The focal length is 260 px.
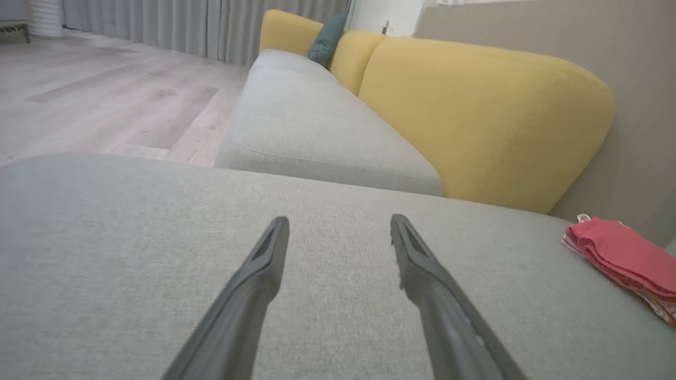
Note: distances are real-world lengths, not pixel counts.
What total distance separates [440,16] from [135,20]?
10.846 ft

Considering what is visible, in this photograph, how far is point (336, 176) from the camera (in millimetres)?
565

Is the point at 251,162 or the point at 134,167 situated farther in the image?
the point at 251,162

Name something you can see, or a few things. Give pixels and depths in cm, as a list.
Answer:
- teal pillow (326, 34): 214.1 cm

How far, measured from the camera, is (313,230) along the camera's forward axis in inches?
10.85

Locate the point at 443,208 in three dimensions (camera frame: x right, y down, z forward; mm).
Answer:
(172, 12, 418)

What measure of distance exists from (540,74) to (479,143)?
0.185 meters

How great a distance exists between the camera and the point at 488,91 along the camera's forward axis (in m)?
0.634

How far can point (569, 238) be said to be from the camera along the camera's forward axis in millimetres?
415

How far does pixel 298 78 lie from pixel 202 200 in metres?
1.078

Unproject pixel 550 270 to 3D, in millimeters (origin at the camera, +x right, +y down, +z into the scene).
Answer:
(277, 91, 328)

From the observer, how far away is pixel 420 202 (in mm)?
414

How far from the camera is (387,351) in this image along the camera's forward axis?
0.184 m

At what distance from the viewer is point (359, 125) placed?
762 mm

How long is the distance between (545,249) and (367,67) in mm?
1375

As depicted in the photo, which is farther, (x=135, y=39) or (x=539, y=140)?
(x=135, y=39)

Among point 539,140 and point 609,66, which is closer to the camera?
point 539,140

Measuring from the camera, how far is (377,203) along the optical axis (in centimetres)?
37.1
